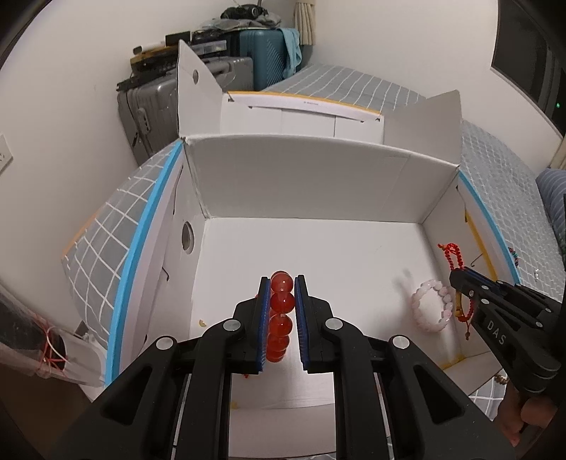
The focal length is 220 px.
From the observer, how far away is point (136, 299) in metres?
0.10

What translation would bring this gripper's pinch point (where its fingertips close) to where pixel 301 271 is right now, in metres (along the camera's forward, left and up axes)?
(0.107, -0.023, -0.009)

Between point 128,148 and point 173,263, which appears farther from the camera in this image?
point 128,148

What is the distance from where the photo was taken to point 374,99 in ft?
2.32

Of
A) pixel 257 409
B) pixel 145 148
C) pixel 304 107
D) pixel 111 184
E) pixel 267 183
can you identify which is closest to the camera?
pixel 257 409

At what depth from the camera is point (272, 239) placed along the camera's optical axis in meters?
0.26

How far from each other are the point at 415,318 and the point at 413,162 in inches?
7.12

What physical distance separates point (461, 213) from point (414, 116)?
199mm

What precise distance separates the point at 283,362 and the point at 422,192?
263 millimetres

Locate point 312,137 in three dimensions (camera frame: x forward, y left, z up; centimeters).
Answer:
(18.6, -2.9, 8.8)

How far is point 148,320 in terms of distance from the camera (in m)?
0.12

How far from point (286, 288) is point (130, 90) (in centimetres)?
65.2

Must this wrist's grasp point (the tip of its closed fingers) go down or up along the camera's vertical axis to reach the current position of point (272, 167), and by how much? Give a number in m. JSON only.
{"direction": "up", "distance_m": 0.100}

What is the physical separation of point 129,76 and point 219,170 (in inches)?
25.96

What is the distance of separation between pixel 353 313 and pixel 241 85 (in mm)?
766

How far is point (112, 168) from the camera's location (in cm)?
56.4

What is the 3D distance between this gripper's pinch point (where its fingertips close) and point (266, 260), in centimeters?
11.3

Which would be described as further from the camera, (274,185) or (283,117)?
(283,117)

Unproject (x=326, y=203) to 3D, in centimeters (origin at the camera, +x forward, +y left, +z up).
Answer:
(25.9, -5.5, 3.4)

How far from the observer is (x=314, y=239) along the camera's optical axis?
26.4 cm

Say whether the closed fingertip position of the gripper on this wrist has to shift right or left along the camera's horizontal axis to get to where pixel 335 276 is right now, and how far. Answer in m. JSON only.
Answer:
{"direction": "right", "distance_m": 0.062}

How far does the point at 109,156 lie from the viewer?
53.2 centimetres

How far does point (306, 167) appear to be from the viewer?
0.21 metres

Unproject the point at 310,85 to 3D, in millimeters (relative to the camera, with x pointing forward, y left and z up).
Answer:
(728, -116, 593)

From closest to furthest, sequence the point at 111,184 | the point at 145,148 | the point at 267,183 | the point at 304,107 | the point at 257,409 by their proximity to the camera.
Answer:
the point at 257,409
the point at 267,183
the point at 304,107
the point at 145,148
the point at 111,184

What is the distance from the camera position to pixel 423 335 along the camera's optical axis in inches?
7.63

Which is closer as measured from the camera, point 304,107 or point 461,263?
point 461,263
